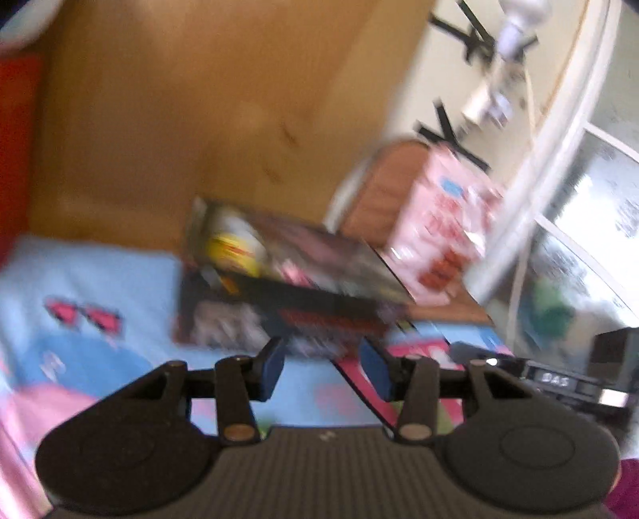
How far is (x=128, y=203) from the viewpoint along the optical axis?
288mm

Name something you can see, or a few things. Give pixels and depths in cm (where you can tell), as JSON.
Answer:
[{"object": "black clock", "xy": [559, 379]}, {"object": "window", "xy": [591, 223]}, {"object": "dark open box", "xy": [279, 287], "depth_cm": 21.5}, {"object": "pink snack bag", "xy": [443, 223], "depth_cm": 39.5}]

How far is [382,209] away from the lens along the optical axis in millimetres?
446

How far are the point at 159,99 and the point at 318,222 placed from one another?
282mm

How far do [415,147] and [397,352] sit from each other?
29.4cm

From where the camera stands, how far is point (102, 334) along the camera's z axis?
18.4cm

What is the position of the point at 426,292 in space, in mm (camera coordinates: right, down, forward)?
(161, 30, 462)

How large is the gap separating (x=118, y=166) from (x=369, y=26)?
0.328 meters

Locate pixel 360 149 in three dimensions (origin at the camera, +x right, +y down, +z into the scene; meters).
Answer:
(0.045, -0.166, 0.370)

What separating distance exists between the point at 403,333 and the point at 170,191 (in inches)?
13.52

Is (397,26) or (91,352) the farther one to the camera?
(397,26)

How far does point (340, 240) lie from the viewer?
0.344m

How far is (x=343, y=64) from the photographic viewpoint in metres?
0.279

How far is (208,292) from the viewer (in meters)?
0.199

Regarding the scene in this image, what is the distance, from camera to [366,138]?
0.360m

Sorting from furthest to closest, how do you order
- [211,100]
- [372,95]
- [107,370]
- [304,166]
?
[304,166]
[372,95]
[211,100]
[107,370]

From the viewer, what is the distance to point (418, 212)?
0.400 metres

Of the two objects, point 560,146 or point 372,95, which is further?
point 560,146
